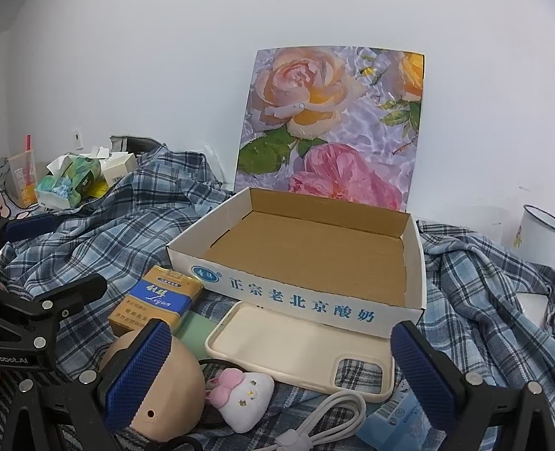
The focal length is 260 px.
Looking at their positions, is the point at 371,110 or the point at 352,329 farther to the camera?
the point at 371,110

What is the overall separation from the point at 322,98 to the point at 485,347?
0.400 meters

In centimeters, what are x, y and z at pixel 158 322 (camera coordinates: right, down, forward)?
(-5.0, 3.9, 9.4)

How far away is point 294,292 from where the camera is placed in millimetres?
203

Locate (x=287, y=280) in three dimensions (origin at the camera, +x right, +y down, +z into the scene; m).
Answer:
(0.010, 0.056, 0.263)

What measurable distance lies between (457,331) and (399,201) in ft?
0.698

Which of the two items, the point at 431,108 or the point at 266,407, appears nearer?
the point at 266,407

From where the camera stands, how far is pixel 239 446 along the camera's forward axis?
11.8 cm

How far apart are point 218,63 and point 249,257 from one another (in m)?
0.442

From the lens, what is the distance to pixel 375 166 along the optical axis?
0.358 metres

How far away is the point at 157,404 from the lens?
12.0cm

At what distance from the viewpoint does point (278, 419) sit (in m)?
0.137

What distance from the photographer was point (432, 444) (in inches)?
4.13

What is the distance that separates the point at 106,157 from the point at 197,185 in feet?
1.040

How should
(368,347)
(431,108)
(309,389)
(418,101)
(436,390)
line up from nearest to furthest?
1. (436,390)
2. (309,389)
3. (368,347)
4. (418,101)
5. (431,108)

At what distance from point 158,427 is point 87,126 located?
3.440 feet

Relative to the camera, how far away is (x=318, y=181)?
15.76 inches

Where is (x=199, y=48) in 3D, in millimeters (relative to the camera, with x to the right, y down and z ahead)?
(-176, -409, 478)

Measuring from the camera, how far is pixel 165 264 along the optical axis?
0.283m

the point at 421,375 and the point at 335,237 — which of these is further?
the point at 335,237

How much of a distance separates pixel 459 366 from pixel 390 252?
0.167m

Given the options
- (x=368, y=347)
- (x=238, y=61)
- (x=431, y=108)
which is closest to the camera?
(x=368, y=347)

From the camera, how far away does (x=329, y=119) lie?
0.379 metres
